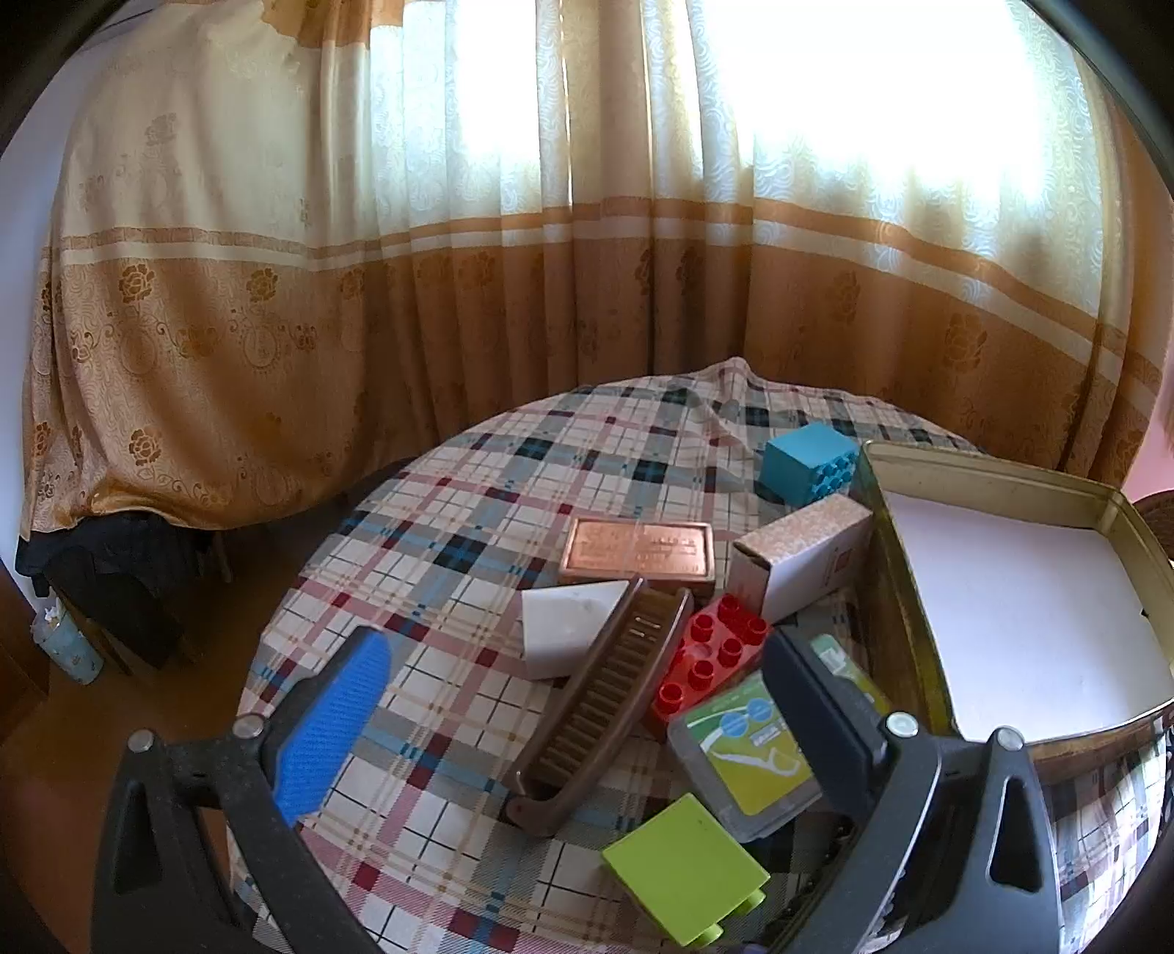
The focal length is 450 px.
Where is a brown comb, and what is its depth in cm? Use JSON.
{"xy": [602, 698], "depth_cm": 13.7}
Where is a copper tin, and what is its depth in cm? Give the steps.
Pixel: (639, 551)
Edge pixels: (565, 545), (713, 562)
Size in pixels = sqrt((713 - 565)^2 + (562 - 545)^2) = 149 px
Actual size ≈ 7.2 cm
Distance = focal length * actual size / size in pixels = 450 * 7.2 / 149 = 21.7 cm
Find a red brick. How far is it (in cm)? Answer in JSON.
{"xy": [712, 654], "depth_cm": 15.9}
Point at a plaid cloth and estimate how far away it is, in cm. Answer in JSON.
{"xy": [456, 514], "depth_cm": 25.5}
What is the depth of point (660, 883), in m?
0.084
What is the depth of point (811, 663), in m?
0.082
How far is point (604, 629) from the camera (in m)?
0.152
